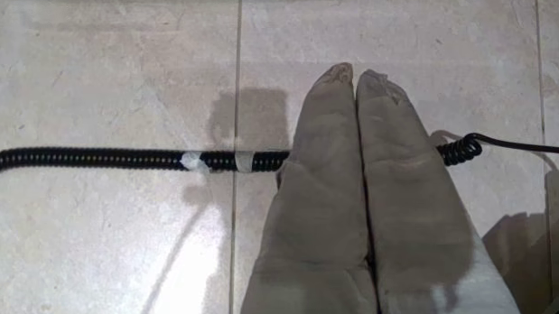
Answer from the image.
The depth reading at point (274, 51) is 651 mm.
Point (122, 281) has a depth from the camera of 632 mm.
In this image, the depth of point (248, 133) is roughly 643 mm.
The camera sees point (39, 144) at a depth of 645 mm.
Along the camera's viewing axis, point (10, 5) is 658 mm out.
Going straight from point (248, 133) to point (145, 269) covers 178 mm.
